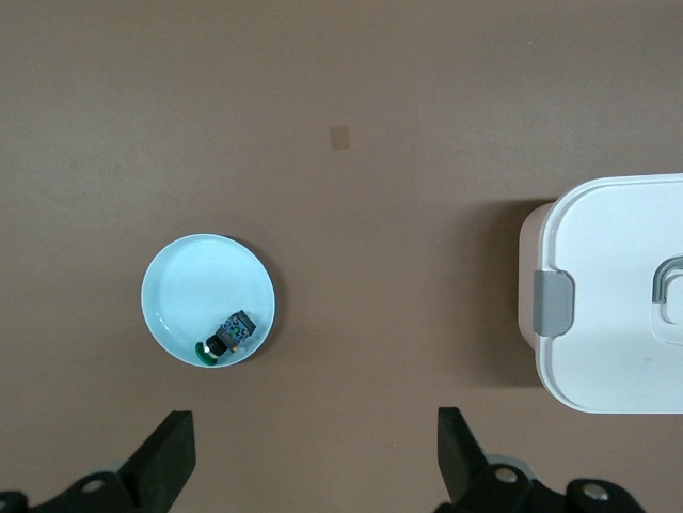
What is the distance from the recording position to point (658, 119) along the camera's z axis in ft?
1.695

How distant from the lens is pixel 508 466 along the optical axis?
0.108 metres

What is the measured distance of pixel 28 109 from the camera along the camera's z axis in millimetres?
555

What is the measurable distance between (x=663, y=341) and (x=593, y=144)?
0.849 feet

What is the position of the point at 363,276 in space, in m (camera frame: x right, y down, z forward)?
(0.025, 0.021, 0.564)

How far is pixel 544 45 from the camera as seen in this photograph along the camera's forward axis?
1.681ft

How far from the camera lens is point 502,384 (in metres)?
0.574

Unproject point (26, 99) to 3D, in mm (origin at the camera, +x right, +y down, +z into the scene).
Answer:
(-430, -217, 554)

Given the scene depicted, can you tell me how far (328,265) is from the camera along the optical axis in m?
0.564

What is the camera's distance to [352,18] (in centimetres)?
52.0

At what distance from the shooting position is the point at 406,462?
598mm

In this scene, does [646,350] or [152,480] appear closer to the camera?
[152,480]

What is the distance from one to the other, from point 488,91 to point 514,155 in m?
0.088

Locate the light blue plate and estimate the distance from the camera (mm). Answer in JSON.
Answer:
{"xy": [186, 283], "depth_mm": 575}

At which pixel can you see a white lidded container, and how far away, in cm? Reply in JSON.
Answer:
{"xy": [607, 353], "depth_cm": 40.5}

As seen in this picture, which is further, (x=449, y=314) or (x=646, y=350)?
(x=449, y=314)

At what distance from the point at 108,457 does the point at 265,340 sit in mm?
311

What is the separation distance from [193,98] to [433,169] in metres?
0.329

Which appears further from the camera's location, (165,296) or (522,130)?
(165,296)
